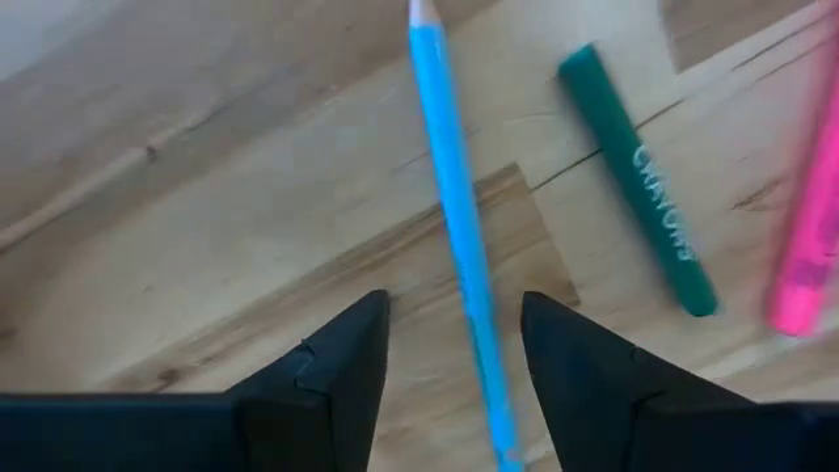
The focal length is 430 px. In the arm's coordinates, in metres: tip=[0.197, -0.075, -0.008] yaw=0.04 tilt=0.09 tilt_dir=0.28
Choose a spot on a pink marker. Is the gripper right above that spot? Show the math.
Pink marker: pixel (801, 262)
Going straight down, the gripper lands at: (461, 313)
Error right in the image ≈ 0.082 m
Error up in the image ≈ 0.016 m
Image right, in the arm's axes = (cos(yaw), sin(yaw)) = (cos(0.04), sin(0.04)) = (0.999, 0.040)
Image up, in the arm's axes = (-sin(yaw), cos(yaw)) = (-0.040, 0.999)
Move = error right · image right + error up · image up = 0.082 · (0.999, 0.040) + 0.016 · (-0.040, 0.999) = (0.081, 0.019) m
Goal = tip + move = (0.197, -0.075) + (0.081, 0.019) = (0.278, -0.056) m
Distance to move = √(0.081² + 0.019²) = 0.083 m
Lined up (within 0.02 m)? 0.083 ≥ 0.02, so no
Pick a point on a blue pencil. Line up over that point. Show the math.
Blue pencil: pixel (456, 236)
Going straight down, the gripper lands at: (461, 313)
Error right in the image ≈ -0.002 m
Error up in the image ≈ 0.023 m
Image right, in the arm's axes = (cos(yaw), sin(yaw)) = (cos(0.04), sin(0.04)) = (0.999, 0.040)
Image up, in the arm's axes = (-sin(yaw), cos(yaw)) = (-0.040, 0.999)
Move = error right · image right + error up · image up = -0.002 · (0.999, 0.040) + 0.023 · (-0.040, 0.999) = (-0.003, 0.023) m
Goal = tip + move = (0.197, -0.075) + (-0.003, 0.023) = (0.194, -0.052) m
Distance to move = √((-0.003)² + 0.023²) = 0.023 m
Lined up to begin with (within 0.02 m)? 0.023 ≥ 0.02, so no
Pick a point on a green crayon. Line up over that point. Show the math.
Green crayon: pixel (644, 197)
Going straight down, the gripper lands at: (461, 313)
Error right in the image ≈ 0.039 m
Error up in the image ≈ 0.032 m
Image right, in the arm's axes = (cos(yaw), sin(yaw)) = (cos(0.04), sin(0.04)) = (0.999, 0.040)
Image up, in the arm's axes = (-sin(yaw), cos(yaw)) = (-0.040, 0.999)
Move = error right · image right + error up · image up = 0.039 · (0.999, 0.040) + 0.032 · (-0.040, 0.999) = (0.038, 0.034) m
Goal = tip + move = (0.197, -0.075) + (0.038, 0.034) = (0.235, -0.041) m
Distance to move = √(0.038² + 0.034²) = 0.051 m
Lined up to begin with (within 0.02 m)? 0.051 ≥ 0.02, so no
